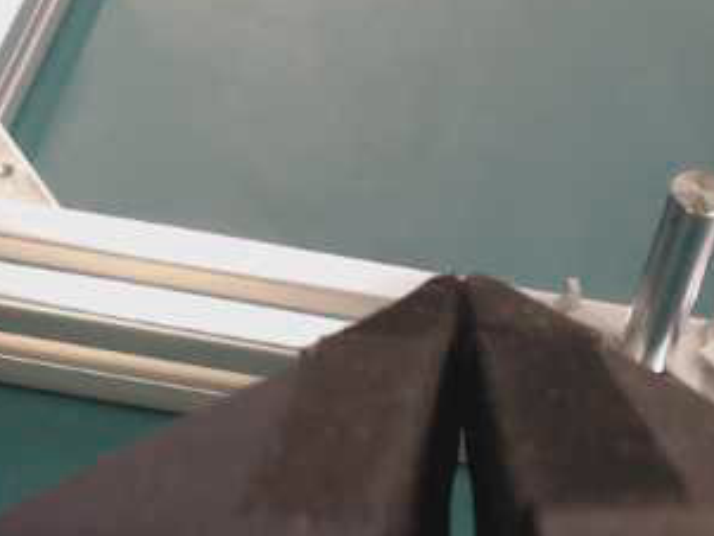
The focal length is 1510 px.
Checking: how far is the spot at pixel (115, 96) from my camera right now? Round it. About 41cm.
Checking: how far is the spot at pixel (46, 254) from my camera right now? Round it. About 34cm.
Checking: how far is the spot at pixel (190, 219) from my camera right now? Round it. About 39cm.
Checking: how far is the spot at pixel (705, 214) from my camera right now? Round it. About 29cm.
Checking: how far is the spot at pixel (444, 39) from my camera right now? Round it. About 44cm.
Checking: how far is the spot at pixel (357, 219) from my camera right now? Round it. About 39cm.
